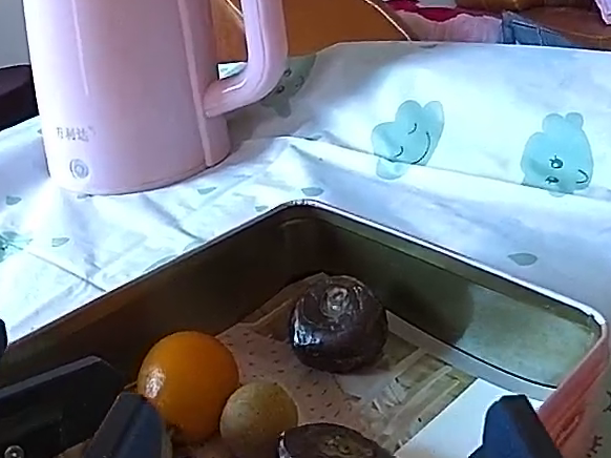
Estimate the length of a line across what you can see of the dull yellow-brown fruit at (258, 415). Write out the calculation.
Real size ~ 2.7 cm
Endpoints: (231, 452), (281, 387)
Size in the image = sqrt((281 - 231)**2 + (452 - 387)**2) = 82 px
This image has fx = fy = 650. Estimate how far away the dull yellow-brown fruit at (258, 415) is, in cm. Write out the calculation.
Depth = focal length * real size / size in the image = 650 * 2.7 / 82 = 21.4 cm
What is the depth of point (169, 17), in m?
0.388
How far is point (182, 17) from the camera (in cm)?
39.3
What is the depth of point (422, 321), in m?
0.253
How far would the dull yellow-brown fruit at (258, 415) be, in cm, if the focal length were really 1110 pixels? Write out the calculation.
Depth = focal length * real size / size in the image = 1110 * 2.7 / 82 = 36.5 cm
